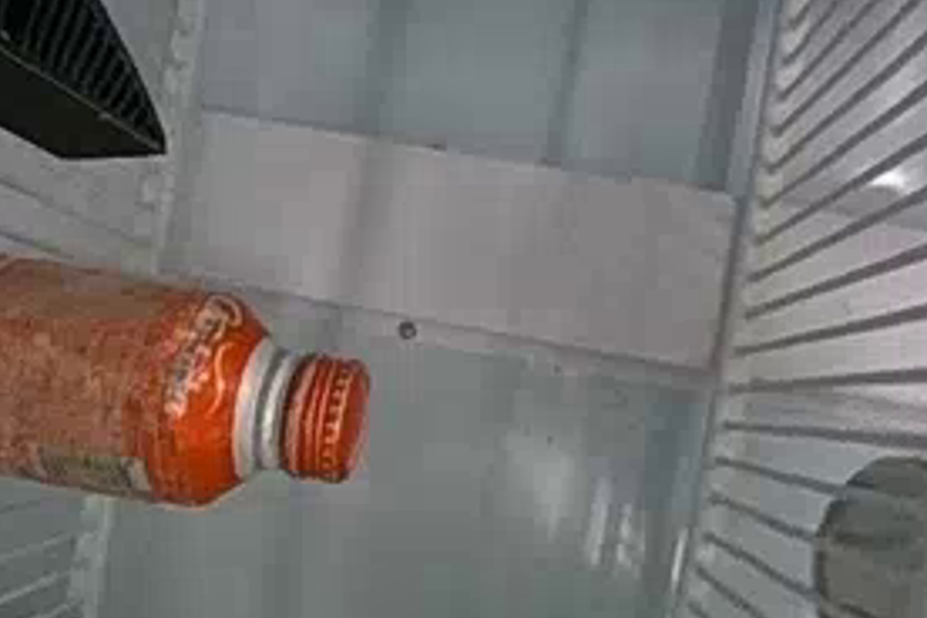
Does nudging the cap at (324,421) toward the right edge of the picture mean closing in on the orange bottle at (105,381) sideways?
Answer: no
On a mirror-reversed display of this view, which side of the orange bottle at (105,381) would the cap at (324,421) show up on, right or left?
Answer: left
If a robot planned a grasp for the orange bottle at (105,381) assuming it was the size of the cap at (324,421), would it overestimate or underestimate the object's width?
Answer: underestimate
